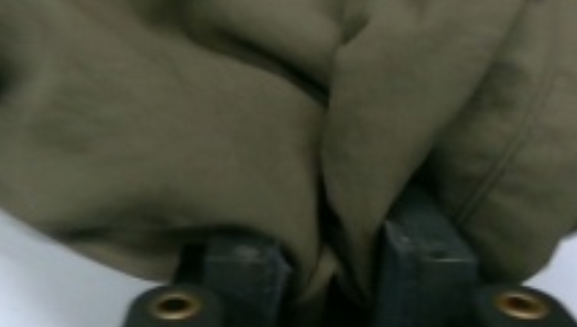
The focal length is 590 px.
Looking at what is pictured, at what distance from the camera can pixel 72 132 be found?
92 millimetres

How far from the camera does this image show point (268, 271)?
8.0 centimetres

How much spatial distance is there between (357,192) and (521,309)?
0.028 metres

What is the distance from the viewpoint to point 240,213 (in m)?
0.089

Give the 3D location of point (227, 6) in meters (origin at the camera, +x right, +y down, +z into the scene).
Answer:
(-0.010, -0.026, 0.097)

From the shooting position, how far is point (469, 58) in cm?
8.7

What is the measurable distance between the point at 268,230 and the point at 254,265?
0.010 meters

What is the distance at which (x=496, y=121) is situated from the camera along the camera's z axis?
3.52 inches

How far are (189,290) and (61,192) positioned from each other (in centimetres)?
3.2

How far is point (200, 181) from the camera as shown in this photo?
90 mm

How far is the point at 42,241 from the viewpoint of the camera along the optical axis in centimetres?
15.3

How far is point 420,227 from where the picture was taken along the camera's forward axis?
0.276ft

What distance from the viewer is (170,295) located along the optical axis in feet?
0.238

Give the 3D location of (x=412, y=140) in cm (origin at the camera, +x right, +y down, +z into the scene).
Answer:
(1.8, -0.3, 8.9)

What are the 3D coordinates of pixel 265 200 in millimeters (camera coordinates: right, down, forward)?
(-4, 6, 90)
